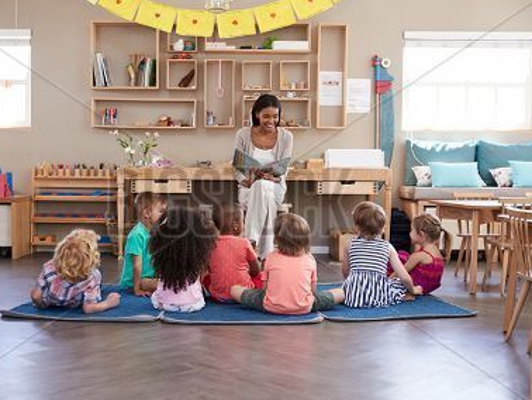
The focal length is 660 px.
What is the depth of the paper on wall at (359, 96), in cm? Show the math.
Edge pixels: (359, 78), (359, 113)
Physical size ≈ 34.0 cm
Apparent size = 113 - 78 = 35 px
Depth = focal length × physical size / apparent size = 660 × 34.0 / 35 = 641.1 cm
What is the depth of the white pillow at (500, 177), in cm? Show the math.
Edge pixels: (489, 170), (511, 170)
Physical size ≈ 20.4 cm
Apparent size = 511 - 489 = 22 px
Depth = focal length × physical size / apparent size = 660 × 20.4 / 22 = 612.0 cm
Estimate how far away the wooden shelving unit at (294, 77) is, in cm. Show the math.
Edge pixels: (278, 75), (310, 75)
Physical size ≈ 29.7 cm
Apparent size = 310 - 278 = 32 px
Depth = focal length × physical size / apparent size = 660 × 29.7 / 32 = 612.6 cm
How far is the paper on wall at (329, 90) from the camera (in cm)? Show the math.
Edge pixels: (330, 71), (330, 106)
Physical size ≈ 33.5 cm
Apparent size = 106 - 71 = 35 px
Depth = focal length × physical size / apparent size = 660 × 33.5 / 35 = 631.7 cm
